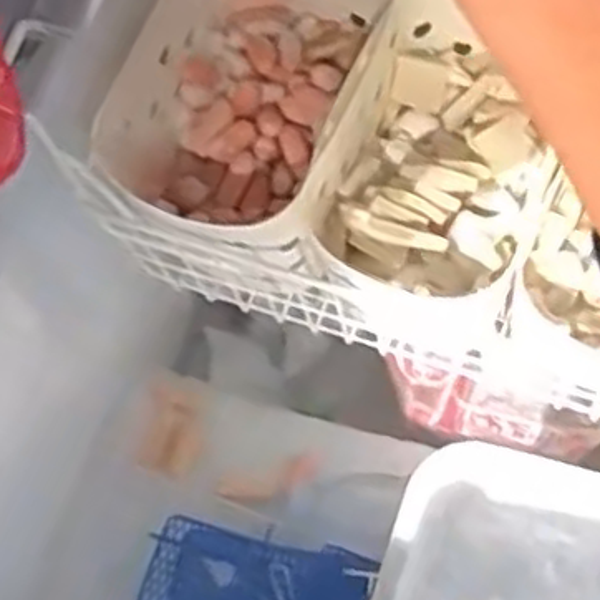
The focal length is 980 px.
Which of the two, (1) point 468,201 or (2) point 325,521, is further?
(2) point 325,521

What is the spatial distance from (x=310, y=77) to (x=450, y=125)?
116mm

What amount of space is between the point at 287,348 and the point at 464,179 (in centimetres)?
36.2

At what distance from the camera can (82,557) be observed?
32.99 inches

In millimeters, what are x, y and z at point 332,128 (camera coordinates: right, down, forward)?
(25, -119, 692)

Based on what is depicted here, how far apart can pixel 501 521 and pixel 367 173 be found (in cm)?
30.1

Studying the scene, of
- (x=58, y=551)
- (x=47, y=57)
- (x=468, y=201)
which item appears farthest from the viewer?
(x=58, y=551)

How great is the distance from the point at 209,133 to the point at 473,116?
0.20 m

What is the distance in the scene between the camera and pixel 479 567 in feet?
2.55

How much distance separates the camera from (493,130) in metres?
0.74

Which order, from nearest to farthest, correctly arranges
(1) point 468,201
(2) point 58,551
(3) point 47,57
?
1. (3) point 47,57
2. (1) point 468,201
3. (2) point 58,551

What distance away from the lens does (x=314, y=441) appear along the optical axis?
880mm

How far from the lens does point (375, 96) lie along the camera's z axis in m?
0.75

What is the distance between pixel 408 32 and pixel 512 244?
0.631 feet

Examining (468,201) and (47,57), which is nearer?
(47,57)

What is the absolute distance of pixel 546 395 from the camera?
801mm

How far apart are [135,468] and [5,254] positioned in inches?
11.24

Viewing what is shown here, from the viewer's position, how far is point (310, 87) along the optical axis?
0.79m

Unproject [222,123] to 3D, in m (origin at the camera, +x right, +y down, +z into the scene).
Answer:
(-0.056, -0.136, 0.787)

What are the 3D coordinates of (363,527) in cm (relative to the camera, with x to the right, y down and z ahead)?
(5.5, 19.3, 83.0)

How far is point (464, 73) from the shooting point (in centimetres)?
77.4

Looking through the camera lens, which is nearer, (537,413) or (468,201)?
(468,201)

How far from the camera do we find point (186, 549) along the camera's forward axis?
840 mm
